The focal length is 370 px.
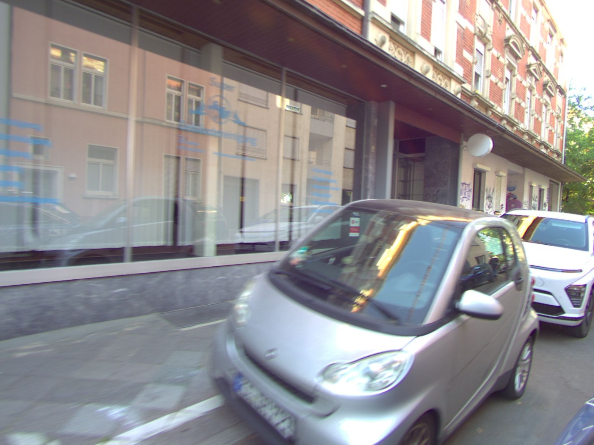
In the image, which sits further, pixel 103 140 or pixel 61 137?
pixel 103 140

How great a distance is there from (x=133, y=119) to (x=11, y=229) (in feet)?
5.78

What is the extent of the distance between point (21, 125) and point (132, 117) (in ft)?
3.35

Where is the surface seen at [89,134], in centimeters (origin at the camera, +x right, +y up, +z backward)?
(-238, 97, -426)

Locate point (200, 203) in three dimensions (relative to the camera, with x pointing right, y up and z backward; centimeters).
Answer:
(-133, 26, -511)

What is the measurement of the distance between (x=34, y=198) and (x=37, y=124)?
699mm

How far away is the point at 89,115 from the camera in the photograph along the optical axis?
4.24m

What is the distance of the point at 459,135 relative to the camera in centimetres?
936

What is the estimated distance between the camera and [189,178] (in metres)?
5.19

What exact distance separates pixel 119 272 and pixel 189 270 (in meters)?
0.84

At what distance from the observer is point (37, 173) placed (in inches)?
149

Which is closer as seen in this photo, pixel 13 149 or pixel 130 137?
pixel 13 149

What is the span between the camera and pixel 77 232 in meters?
4.25

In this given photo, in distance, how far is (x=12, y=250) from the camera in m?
4.02

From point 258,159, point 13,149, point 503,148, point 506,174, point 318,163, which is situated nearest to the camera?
point 13,149

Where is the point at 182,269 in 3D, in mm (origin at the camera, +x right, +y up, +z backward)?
(-1416, -554, -4611)

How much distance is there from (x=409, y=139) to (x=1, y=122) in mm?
9539

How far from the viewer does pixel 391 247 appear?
369 cm

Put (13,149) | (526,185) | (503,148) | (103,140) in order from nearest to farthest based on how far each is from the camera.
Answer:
(13,149) → (103,140) → (503,148) → (526,185)

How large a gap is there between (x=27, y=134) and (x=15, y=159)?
0.27m

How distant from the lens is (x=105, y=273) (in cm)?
398

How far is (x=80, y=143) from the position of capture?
13.8 ft
